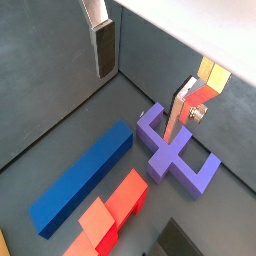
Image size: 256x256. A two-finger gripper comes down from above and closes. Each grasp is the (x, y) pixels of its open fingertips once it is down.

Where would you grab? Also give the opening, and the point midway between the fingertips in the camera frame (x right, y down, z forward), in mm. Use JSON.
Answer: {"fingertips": [[78, 155], [98, 202]], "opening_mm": 86, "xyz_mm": [-70, 68, 295]}

